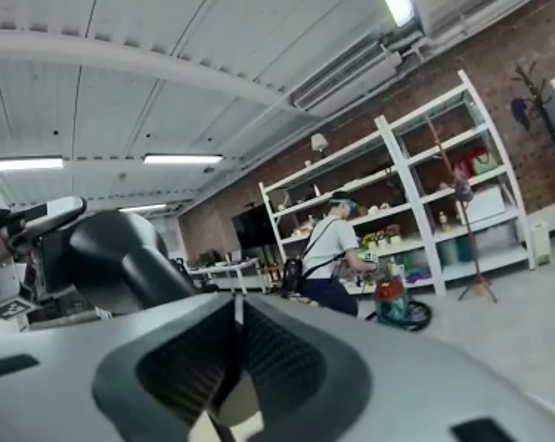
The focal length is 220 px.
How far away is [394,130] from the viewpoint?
7.532 ft

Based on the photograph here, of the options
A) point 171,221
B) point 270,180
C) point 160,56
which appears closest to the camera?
point 160,56

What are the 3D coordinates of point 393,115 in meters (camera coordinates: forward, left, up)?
(2.666, -1.591, 1.350)

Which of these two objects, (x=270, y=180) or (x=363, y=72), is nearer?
(x=363, y=72)

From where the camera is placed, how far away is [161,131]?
2584mm

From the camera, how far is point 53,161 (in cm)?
153.9

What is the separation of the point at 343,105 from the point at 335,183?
116.4 centimetres

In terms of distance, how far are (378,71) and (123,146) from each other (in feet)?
11.52

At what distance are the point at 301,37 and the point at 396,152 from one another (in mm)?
1525

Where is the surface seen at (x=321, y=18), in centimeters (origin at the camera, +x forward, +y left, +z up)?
(158.0, -47.8, 184.8)

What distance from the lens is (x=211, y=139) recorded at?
333.3 centimetres

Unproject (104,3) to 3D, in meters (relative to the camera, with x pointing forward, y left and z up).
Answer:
(0.757, 1.085, 1.389)

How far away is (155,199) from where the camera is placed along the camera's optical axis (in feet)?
15.24

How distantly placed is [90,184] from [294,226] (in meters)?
3.76

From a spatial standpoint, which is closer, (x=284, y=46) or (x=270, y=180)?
(x=284, y=46)

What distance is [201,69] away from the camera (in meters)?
1.70

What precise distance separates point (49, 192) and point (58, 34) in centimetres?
334.4

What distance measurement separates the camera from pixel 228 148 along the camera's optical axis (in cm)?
353.5

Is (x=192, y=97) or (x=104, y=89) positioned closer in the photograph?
(x=104, y=89)

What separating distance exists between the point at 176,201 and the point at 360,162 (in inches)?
160.10

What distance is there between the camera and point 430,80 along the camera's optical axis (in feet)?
7.38

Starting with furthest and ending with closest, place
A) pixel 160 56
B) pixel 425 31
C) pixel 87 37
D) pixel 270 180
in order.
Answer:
pixel 270 180 → pixel 425 31 → pixel 160 56 → pixel 87 37

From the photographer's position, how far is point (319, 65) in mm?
2313
